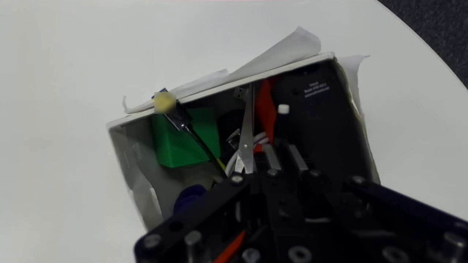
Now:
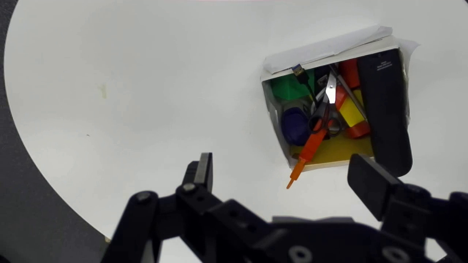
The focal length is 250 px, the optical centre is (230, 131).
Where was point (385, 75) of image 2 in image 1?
[324, 109]
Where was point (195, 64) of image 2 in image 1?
[53, 122]
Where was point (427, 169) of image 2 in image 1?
out of view
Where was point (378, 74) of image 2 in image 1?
[309, 103]
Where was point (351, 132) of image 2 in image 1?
hidden
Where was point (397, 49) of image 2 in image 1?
[333, 61]
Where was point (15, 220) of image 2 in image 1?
out of view
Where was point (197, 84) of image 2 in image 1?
[57, 154]
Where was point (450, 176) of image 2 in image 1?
out of view
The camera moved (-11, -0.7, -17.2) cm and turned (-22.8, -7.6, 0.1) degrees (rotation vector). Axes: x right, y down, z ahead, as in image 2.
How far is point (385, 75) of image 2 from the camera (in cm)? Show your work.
Match in image 1: (324, 109)
Lens distortion: small
Corrected for the turn = (324, 109) rotated by (22.8, 7.6, -0.1) degrees = (380, -7)
Parallax in y = -7 − 75 = -82 px
Pixels from centre = -7 − 131 = -138 px
Depth = (focal length × move down − pixels from centre × move ahead) / parallax = (250 × (-0.7) − (-138) × (-17.2)) / (-82) = (-175 − 2373.6) / (-82) = -2548.6 / (-82) = 31.1 cm
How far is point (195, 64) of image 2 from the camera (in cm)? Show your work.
Match in image 1: (53, 122)
Lens distortion: small
Corrected for the turn = (53, 122) rotated by (22.8, 7.6, -0.1) degrees = (85, 21)
Parallax in x = 85 − 195 = -110 px
Pixels from centre = 85 − 230 = -145 px
Depth = (focal length × move right − pixels from centre × move ahead) / parallax = (250 × (-11) − (-145) × (-17.2)) / (-110) = (-2750 − 2494) / (-110) = -5244 / (-110) = 47.7 cm
